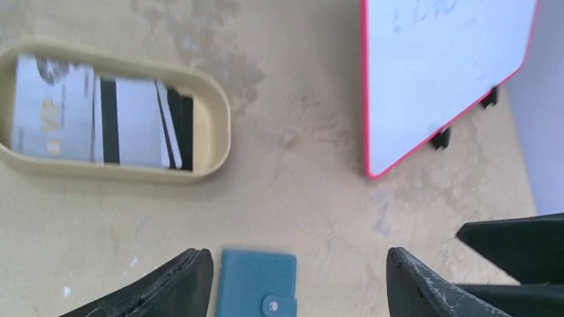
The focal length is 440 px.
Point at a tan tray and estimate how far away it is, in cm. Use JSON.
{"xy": [189, 81], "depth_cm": 42.9}
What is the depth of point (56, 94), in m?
0.352
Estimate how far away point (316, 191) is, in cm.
50.1
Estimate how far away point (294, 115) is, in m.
0.510
